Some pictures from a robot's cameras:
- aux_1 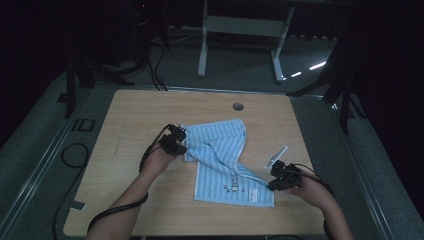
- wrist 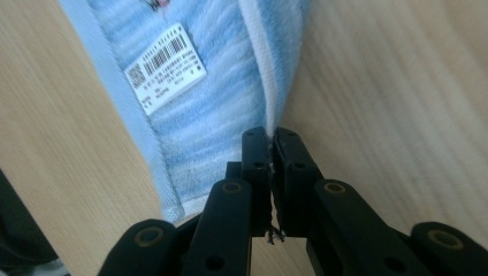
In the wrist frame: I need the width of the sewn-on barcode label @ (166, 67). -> About 3.0 centimetres.
